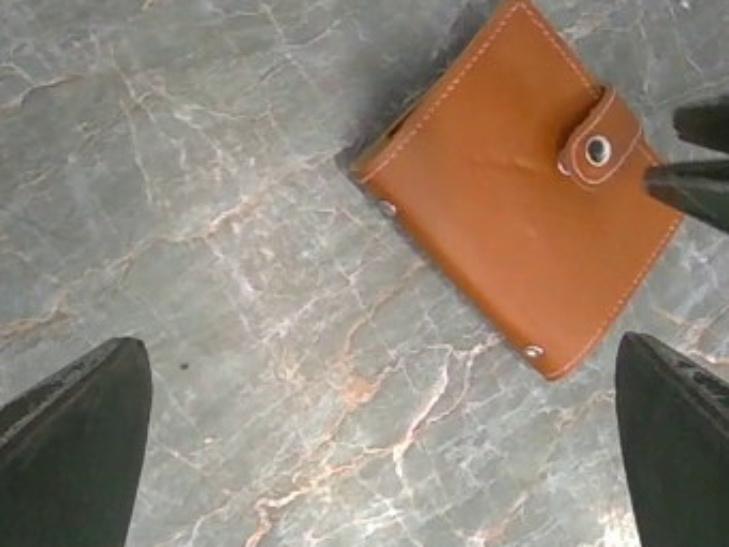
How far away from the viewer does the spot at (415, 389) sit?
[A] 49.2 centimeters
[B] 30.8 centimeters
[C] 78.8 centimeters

[B]

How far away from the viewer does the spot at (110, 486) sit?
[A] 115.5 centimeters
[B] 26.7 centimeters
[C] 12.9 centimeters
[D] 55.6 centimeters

[C]

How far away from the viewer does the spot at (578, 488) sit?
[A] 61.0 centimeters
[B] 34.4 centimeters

[B]

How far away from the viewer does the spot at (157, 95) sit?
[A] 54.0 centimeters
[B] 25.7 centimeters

[B]

